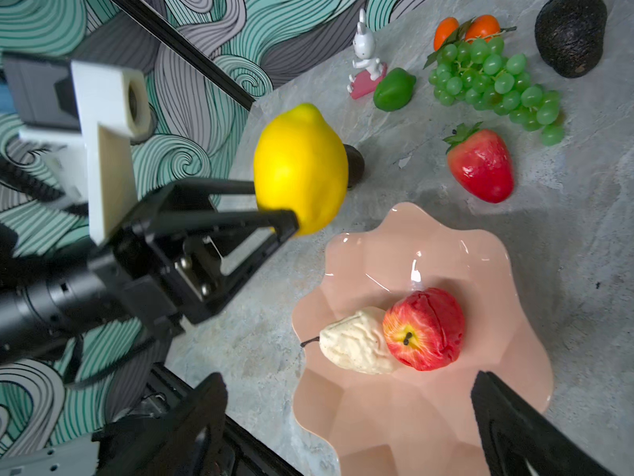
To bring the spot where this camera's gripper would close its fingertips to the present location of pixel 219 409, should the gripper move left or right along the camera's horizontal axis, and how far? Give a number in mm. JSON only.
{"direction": "left", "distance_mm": 43}

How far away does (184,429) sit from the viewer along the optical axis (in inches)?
3.05

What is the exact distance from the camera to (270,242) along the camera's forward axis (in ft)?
0.592

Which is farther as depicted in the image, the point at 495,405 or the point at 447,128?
the point at 447,128

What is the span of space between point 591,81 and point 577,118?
0.042 m

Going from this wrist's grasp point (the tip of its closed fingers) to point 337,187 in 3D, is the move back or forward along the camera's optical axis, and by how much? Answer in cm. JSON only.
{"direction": "forward", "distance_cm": 8.2}

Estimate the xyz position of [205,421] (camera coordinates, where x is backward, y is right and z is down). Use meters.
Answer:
(-0.088, -0.034, 0.053)

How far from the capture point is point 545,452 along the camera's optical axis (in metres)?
0.055

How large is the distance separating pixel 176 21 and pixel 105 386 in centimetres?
81.8

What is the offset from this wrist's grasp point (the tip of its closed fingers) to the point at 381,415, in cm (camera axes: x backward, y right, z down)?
(-17.4, 5.6, 12.0)

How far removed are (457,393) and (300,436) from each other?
0.720 feet

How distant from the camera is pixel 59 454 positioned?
359 millimetres

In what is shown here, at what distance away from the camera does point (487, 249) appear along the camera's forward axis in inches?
8.28

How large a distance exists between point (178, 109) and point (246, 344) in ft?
1.993

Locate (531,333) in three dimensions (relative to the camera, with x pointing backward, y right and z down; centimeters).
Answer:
(-17.5, 15.3, 6.4)

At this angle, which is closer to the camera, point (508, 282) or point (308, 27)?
point (508, 282)

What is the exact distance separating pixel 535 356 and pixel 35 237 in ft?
2.641

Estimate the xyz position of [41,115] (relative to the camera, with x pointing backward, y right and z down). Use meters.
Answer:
(-0.142, -0.128, -0.054)

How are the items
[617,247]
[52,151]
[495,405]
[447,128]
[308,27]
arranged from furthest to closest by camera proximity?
[308,27]
[447,128]
[617,247]
[52,151]
[495,405]

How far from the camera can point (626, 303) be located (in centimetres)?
18.1

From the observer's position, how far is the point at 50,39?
593 millimetres

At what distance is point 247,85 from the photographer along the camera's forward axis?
32.63 inches

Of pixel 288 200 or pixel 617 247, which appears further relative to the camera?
pixel 617 247

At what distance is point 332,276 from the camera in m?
0.334

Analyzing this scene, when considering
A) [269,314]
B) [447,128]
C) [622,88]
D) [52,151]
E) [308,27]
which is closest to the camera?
[52,151]

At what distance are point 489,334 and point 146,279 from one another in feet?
0.838

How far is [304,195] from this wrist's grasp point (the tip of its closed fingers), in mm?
108
